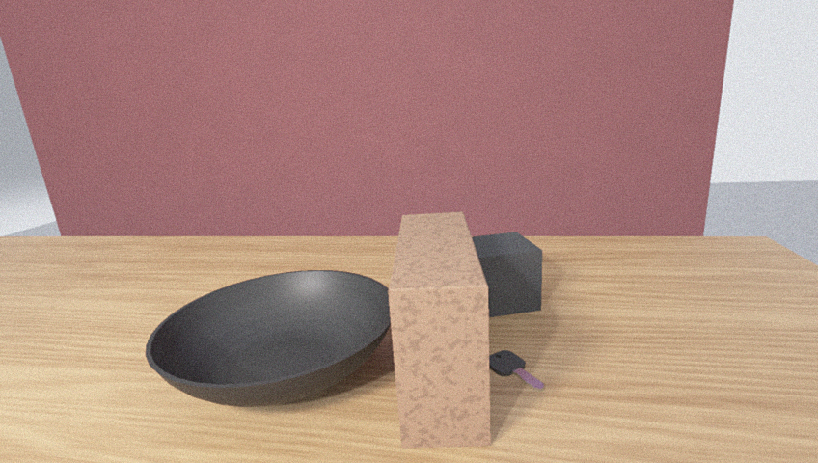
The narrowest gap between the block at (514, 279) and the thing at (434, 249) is 1 cm.
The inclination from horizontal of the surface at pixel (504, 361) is 2°.
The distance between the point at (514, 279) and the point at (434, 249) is 13 cm.
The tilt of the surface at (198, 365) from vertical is 52°.
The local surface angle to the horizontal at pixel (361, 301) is 53°.
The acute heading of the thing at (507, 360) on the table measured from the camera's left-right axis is 61°.
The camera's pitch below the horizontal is 17°.
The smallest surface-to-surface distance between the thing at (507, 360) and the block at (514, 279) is 6 cm.
